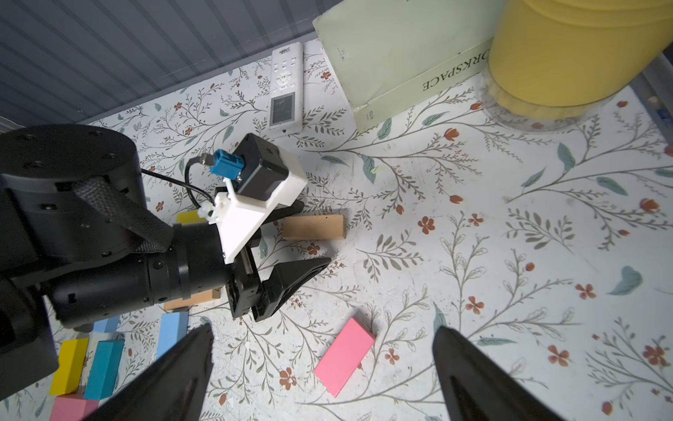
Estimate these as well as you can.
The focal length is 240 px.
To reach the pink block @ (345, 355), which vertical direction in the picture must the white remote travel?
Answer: down
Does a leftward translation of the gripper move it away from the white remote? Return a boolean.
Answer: false
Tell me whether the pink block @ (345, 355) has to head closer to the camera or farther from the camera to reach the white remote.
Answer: farther
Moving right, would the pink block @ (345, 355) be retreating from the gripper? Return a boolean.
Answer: true
